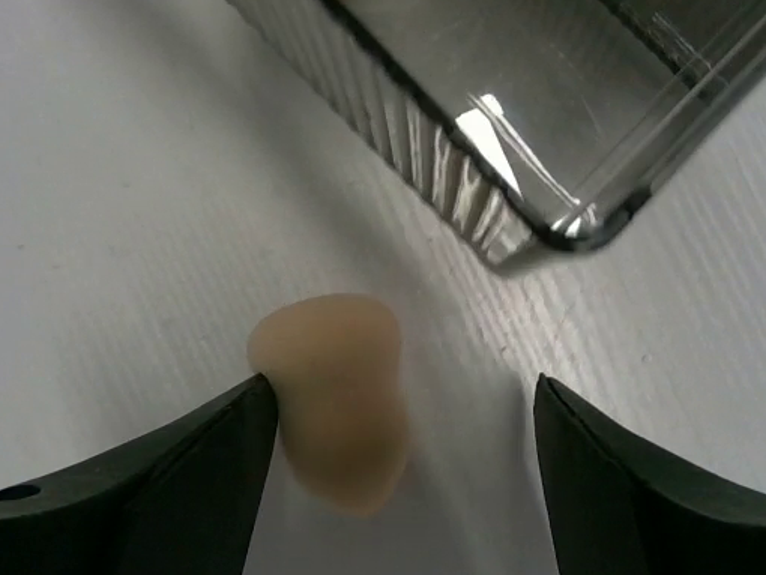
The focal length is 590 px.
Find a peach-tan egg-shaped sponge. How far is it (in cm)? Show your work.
Location: (325, 350)
Opposite edges: (307, 300), (385, 500)
Size in the image = sqrt((385 - 307)^2 + (500 - 300)^2) = 215 px
Actual size: about 6.0 cm
Distance = focal length * actual size / size in the image = 590 * 6.0 / 215 = 16.5 cm
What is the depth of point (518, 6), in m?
0.17
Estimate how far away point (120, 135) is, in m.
0.17
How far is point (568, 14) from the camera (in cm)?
16.9
